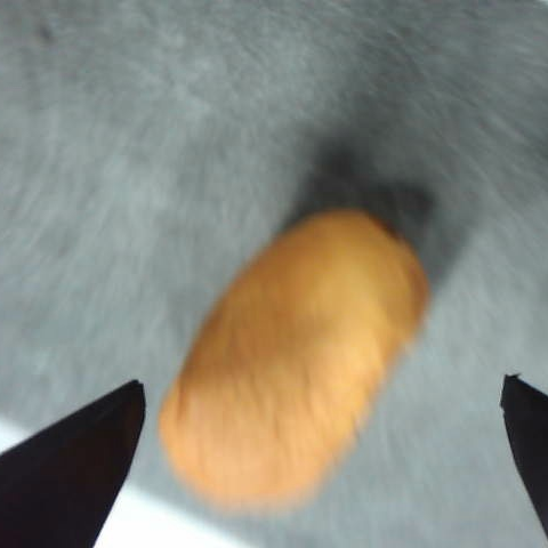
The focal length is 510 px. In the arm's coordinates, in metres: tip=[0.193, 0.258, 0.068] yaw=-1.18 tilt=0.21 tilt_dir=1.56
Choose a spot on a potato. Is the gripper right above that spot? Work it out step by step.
Potato: pixel (297, 355)
Spot straight below the gripper: (327, 394)
Gap right in the image ≈ -0.007 m
Gap up in the image ≈ 0.009 m
Image right, in the arm's axes = (cos(yaw), sin(yaw)) = (cos(-1.18), sin(-1.18)) = (0.381, -0.925)
Image up, in the arm's axes = (-sin(yaw), cos(yaw)) = (0.925, 0.381)
Move = gap right × image right + gap up × image up = -0.007 × (0.381, -0.925) + 0.009 × (0.925, 0.381) = (0.006, 0.010) m
Target = tip + move = (0.193, 0.258) + (0.006, 0.010) = (0.199, 0.268) m
Length of the move = √(0.006² + 0.010²) = 0.012 m
Lined up (within 0.02 m)? 0.012 < 0.02, so yes
